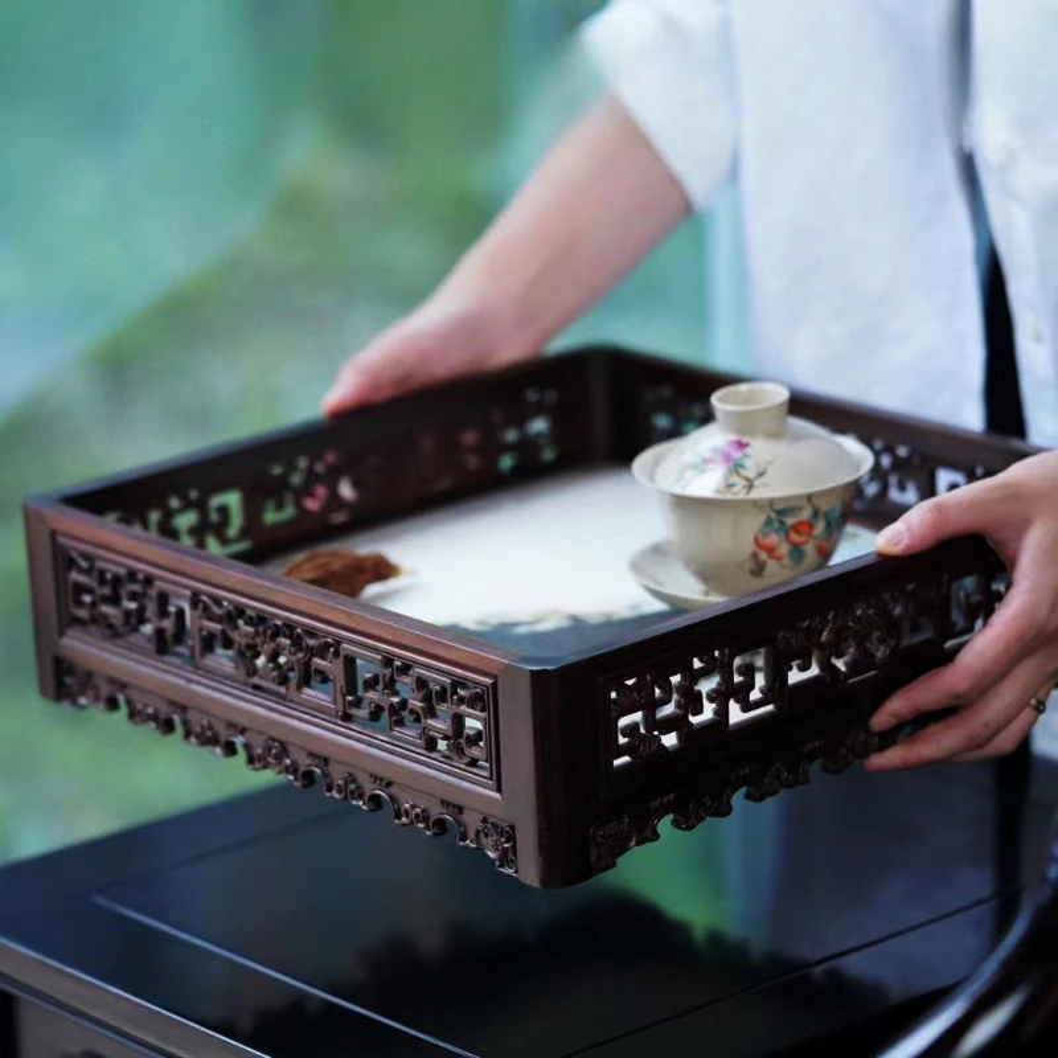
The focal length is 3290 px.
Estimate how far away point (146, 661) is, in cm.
136.5
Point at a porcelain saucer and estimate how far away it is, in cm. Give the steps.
Location: (697, 594)
Opposite edges: (636, 581), (872, 544)
Apparent size = sqrt((872 - 636)^2 + (581 - 544)^2) = 239 px
Real size: about 10.1 cm
Depth = focal length * real size / apparent size = 3290 * 10.1 / 239 = 139.0 cm
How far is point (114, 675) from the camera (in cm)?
137.9
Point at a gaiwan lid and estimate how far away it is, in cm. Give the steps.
Location: (759, 448)
Opposite edges: (659, 464), (862, 448)
Apparent size = sqrt((862 - 659)^2 + (464 - 448)^2) = 204 px
Real size: about 8.5 cm
Depth = focal length * real size / apparent size = 3290 * 8.5 / 204 = 137.1 cm
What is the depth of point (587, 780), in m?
1.210
